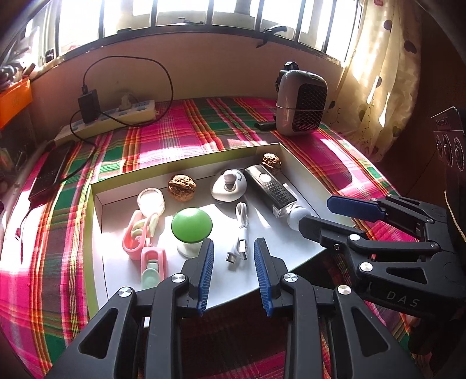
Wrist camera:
- Does the round cap seen at (191, 225) have a width larger than 7.4 centimetres? Yes or no?
- no
